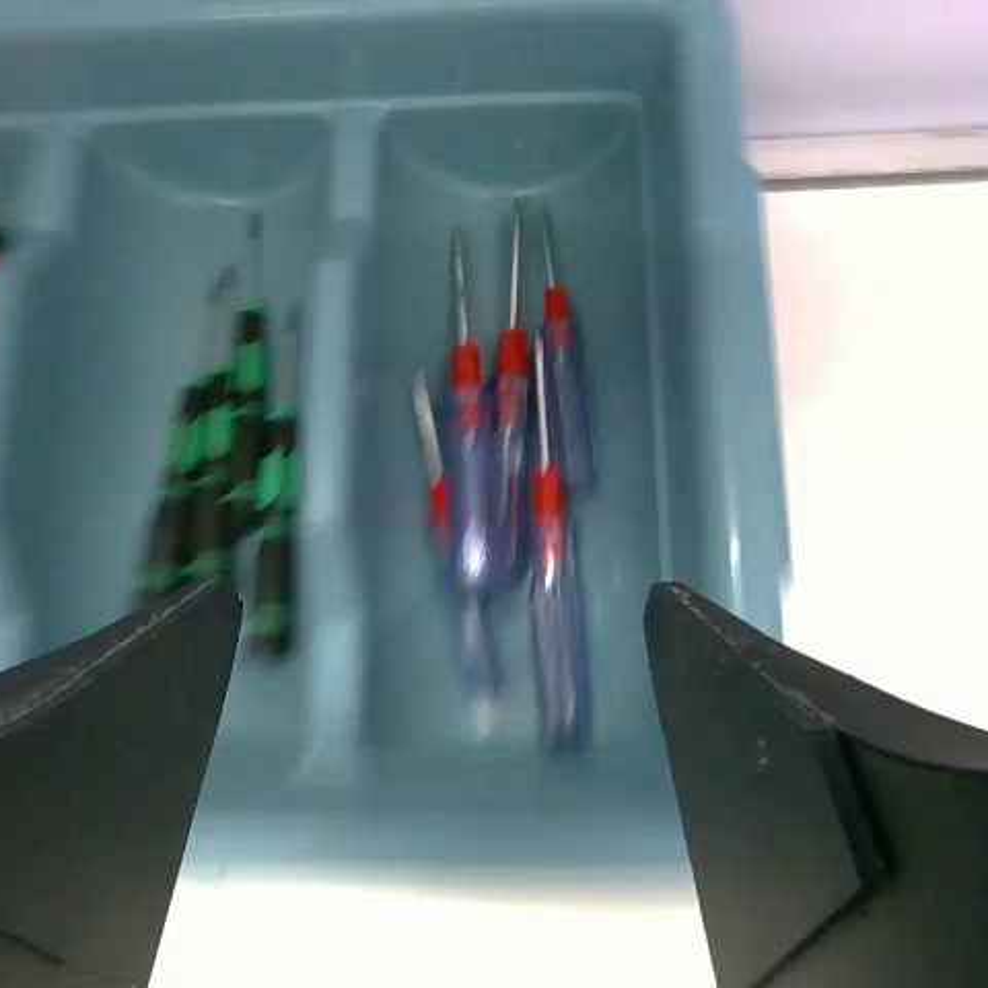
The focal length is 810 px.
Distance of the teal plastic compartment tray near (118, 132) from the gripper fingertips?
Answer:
26.8 cm.
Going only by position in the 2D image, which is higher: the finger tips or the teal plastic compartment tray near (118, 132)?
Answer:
The teal plastic compartment tray near (118, 132).
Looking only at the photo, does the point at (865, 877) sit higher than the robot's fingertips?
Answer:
No.
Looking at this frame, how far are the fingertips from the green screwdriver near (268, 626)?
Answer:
16.2 cm.
